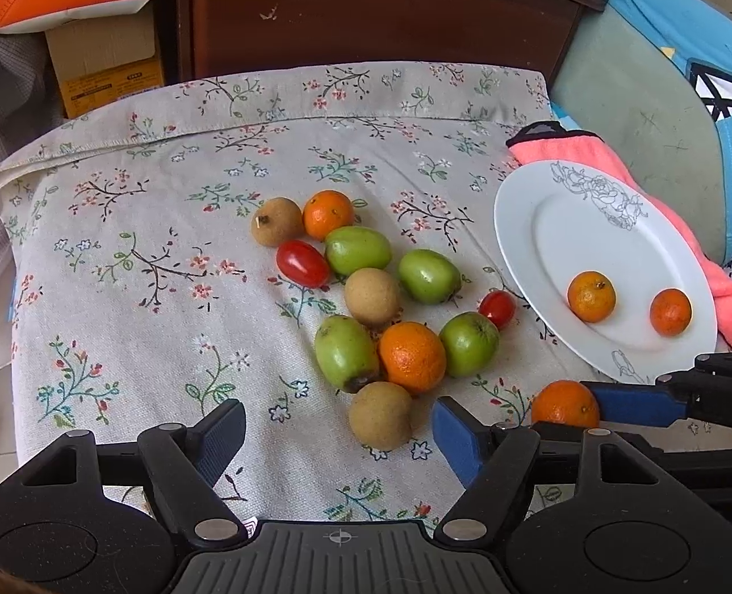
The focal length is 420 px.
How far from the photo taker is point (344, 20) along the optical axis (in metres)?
0.32

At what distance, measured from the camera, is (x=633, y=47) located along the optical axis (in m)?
0.36

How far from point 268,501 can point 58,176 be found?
0.27m

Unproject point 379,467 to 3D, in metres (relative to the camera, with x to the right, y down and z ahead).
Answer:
(0.007, 0.075, 0.176)

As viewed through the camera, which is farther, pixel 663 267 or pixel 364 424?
pixel 663 267

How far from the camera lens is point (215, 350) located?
19.5cm

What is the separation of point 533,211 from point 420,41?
0.718 ft

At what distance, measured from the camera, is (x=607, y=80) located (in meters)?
0.41

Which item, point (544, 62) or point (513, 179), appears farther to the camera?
point (544, 62)

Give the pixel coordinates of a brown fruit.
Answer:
[379, 413]

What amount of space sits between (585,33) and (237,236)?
50.7cm

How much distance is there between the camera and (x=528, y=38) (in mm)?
406

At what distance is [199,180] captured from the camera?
0.870 feet

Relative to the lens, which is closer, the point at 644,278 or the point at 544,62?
the point at 644,278

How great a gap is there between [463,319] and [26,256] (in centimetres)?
26.7

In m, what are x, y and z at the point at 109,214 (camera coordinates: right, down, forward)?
(-0.163, -0.053, 0.231)

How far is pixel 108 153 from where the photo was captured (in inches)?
10.53

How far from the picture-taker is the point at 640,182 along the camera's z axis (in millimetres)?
421
